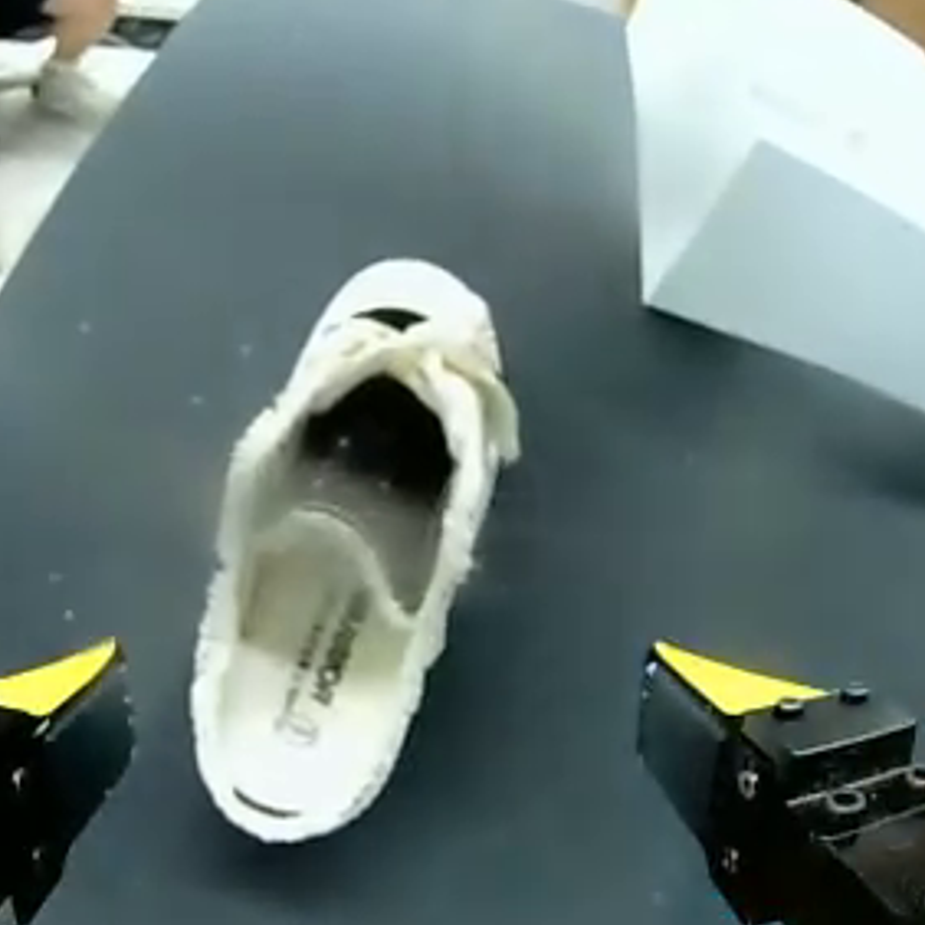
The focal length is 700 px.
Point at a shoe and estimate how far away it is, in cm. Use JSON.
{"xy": [359, 493], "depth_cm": 24.6}
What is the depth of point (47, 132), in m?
1.424
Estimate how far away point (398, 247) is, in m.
0.398
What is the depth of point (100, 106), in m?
1.452
